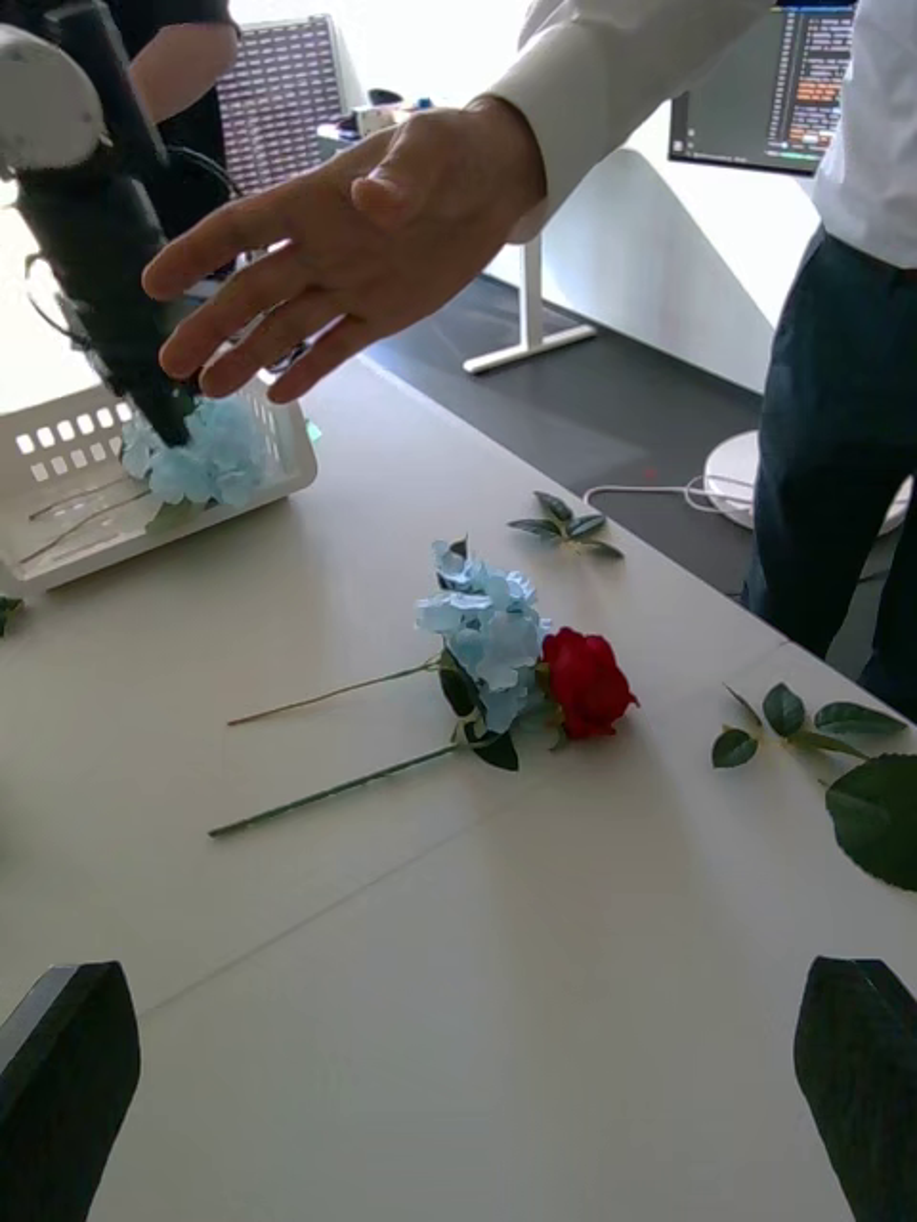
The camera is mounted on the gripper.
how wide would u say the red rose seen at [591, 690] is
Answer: 5.4 centimeters
